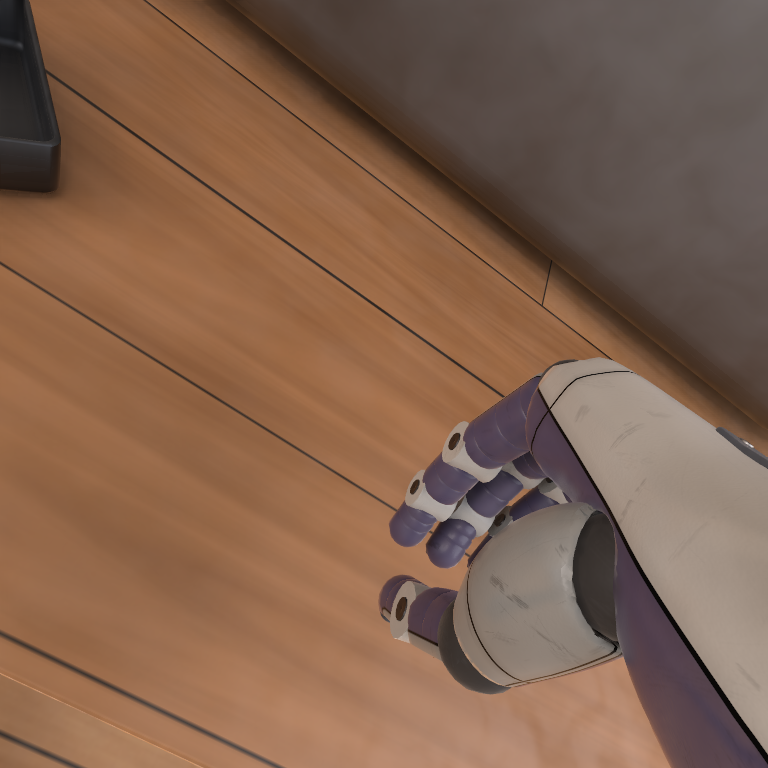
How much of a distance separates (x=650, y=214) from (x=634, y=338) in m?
0.15

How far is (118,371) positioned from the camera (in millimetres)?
255

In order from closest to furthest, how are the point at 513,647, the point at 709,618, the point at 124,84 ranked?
the point at 709,618 < the point at 513,647 < the point at 124,84

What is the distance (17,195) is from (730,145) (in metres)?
0.46

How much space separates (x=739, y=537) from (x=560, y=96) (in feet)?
1.33

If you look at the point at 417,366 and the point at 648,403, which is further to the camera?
the point at 417,366

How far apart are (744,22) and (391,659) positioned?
434 mm

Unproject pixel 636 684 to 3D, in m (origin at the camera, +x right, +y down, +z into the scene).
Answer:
(0.038, 0.045, 0.078)

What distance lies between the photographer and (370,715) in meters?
0.24

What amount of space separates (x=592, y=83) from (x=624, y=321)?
247mm

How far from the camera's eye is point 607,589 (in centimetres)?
8.6

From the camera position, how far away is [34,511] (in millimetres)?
211

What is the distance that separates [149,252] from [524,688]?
12.70 inches

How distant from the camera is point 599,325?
51.1 cm

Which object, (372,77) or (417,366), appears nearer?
(417,366)

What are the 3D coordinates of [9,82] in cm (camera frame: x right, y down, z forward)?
(-21.7, -17.5, 29.9)

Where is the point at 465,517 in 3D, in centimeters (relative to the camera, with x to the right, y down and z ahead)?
(3.0, 5.0, 19.2)

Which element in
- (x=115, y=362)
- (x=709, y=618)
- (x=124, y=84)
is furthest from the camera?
(x=124, y=84)

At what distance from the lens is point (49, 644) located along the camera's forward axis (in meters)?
0.19

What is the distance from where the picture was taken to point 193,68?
1.276 feet

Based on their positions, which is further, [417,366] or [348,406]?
[417,366]

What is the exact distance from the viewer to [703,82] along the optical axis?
354 millimetres

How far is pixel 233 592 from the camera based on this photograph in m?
0.23
